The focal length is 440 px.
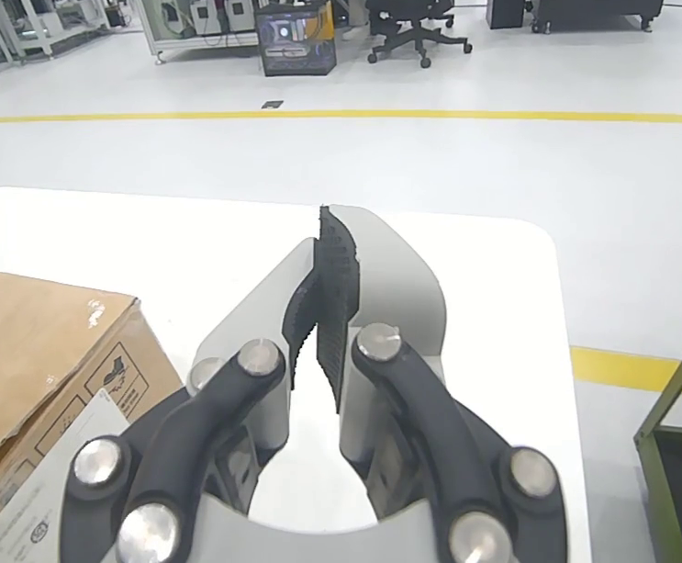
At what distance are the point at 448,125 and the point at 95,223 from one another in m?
1.831

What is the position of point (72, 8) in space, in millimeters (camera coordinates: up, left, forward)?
(2867, 2878, 4207)

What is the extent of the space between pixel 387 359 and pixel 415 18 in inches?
128.91

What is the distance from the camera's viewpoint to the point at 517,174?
174.5cm

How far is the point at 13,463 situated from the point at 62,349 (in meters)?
0.064

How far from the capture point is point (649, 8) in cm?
281.3

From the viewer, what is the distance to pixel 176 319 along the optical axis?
1.603 feet

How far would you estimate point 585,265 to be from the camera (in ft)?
4.453

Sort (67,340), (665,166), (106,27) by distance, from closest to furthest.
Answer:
(67,340), (665,166), (106,27)

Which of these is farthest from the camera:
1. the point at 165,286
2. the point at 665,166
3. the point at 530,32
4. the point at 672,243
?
the point at 530,32

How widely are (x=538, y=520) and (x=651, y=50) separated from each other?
11.493 ft

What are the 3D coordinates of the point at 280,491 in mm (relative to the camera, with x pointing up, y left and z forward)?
(-162, 50, 346)

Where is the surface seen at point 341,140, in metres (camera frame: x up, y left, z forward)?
(0.678, 0.024, 2.092)

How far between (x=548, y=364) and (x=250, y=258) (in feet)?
1.154

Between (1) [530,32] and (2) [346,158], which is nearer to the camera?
(2) [346,158]

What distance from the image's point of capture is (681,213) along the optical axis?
149.1 centimetres

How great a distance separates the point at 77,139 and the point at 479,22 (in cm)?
304.8

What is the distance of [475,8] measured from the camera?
3.654 meters

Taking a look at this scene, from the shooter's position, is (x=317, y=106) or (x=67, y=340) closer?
(x=67, y=340)

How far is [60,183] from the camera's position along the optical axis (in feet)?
6.758

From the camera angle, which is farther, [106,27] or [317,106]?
[106,27]

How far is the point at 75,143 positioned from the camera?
93.99 inches

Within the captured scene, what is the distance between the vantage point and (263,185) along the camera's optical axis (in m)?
1.862
